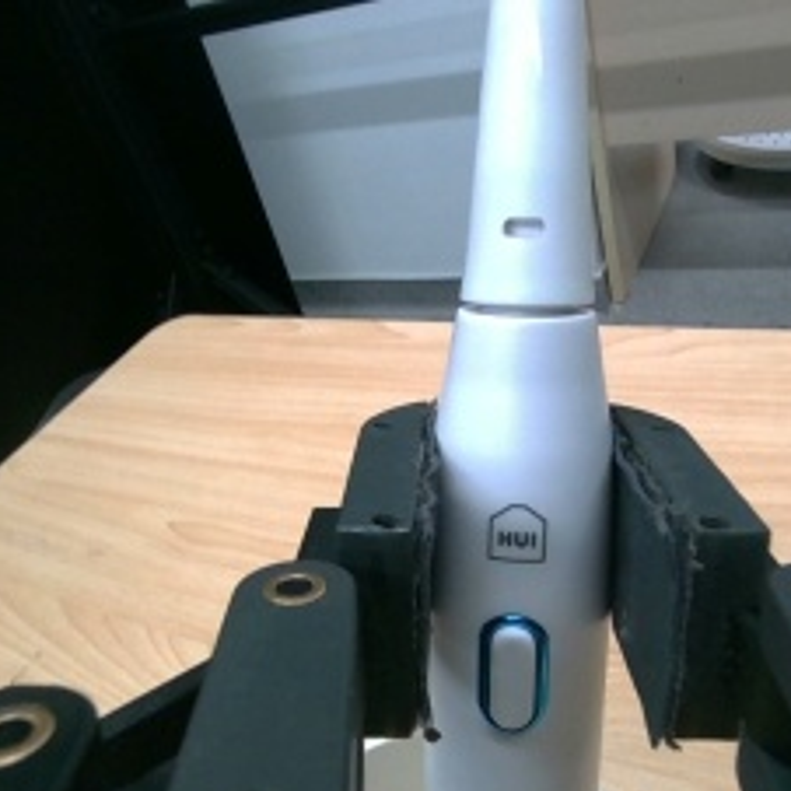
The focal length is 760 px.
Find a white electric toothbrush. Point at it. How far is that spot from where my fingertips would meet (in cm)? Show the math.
Where the fingertips would meet: pixel (510, 463), depth ≈ 11.2 cm
White electric toothbrush: pixel (519, 411), depth ≈ 8.7 cm
Forward = object depth − fingertip depth = 8.7 − 11.2 = -2.5 cm
Right of the fingertips ≈ -0.1 cm
Down from the fingertips ≈ -0.7 cm
Straight-line distance = √(forward² + right² + down²) = √((-2.5)² + (-0.1)² + (-0.7)²) = 2.6 cm
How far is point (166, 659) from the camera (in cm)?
31.2
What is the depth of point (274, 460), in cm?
39.9
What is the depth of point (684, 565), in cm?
7.4
